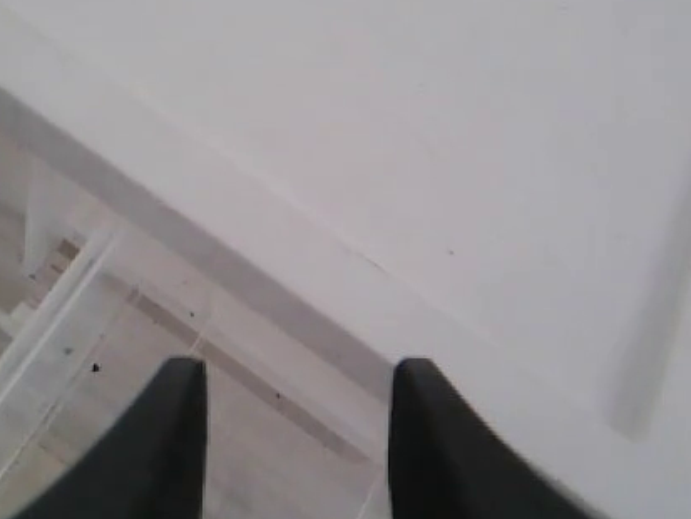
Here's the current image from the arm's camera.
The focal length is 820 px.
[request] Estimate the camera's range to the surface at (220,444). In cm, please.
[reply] 39.8 cm.
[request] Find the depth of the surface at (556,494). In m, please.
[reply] 0.084 m.
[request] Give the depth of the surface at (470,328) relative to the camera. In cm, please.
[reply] 20.6 cm.
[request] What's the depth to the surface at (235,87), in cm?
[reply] 21.4 cm.
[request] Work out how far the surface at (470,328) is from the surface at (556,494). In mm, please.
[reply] 123 mm.
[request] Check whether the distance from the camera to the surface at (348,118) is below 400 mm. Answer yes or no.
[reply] Yes.
